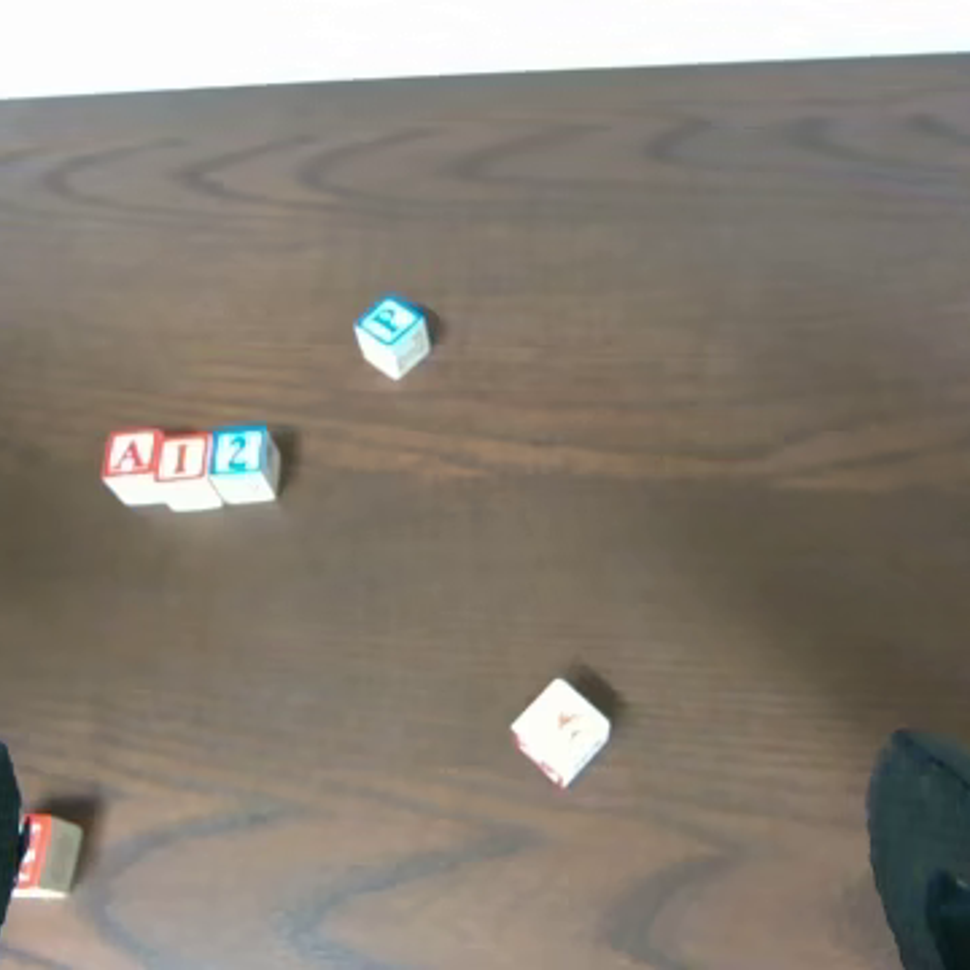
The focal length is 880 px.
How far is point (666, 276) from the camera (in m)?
0.524
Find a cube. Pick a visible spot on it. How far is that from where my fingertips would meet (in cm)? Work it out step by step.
Where the fingertips would meet: at (429, 802), depth ≈ 9.5 cm
Cube: at (394, 324), depth ≈ 49.4 cm
Ahead = object depth - fingertip depth = 49.4 - 9.5 = 39.9 cm
Right of the fingertips ≈ -2.0 cm
Down from the fingertips ≈ -12.3 cm
Straight-line distance = √(ahead² + right² + down²) = √(39.9² + (-2.0)² + (-12.3)²) = 41.8 cm
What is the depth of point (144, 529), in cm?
48.5
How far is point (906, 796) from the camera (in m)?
0.084
